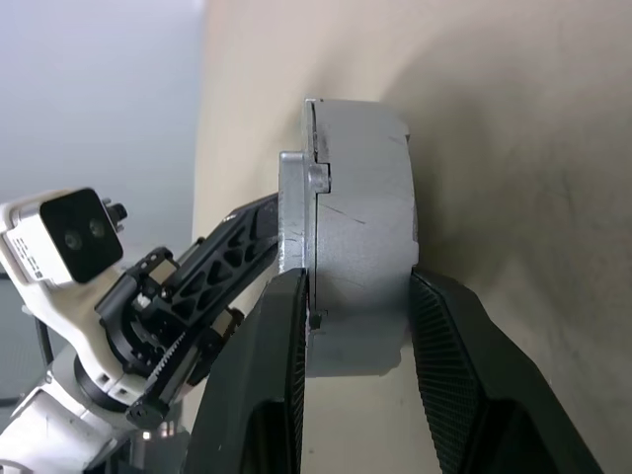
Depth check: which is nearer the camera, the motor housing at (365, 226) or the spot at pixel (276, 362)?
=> the spot at pixel (276, 362)
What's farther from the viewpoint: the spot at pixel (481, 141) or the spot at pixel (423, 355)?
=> the spot at pixel (481, 141)
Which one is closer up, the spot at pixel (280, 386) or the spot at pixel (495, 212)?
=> the spot at pixel (280, 386)
